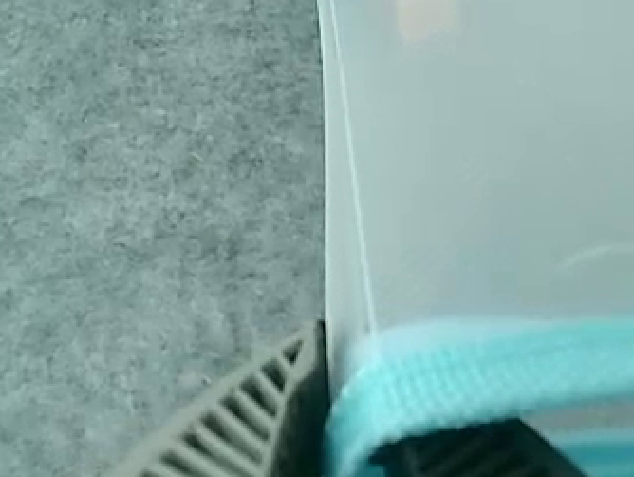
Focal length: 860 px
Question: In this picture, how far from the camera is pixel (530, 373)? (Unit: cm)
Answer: About 10.7 centimetres

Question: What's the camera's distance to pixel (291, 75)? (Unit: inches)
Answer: About 8.9 inches

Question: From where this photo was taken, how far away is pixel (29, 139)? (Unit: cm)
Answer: About 21.5 centimetres

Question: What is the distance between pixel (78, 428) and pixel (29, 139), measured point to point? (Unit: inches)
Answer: About 2.8 inches

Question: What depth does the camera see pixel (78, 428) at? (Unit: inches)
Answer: About 7.5 inches

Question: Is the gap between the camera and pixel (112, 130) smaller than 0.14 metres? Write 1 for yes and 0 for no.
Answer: 0

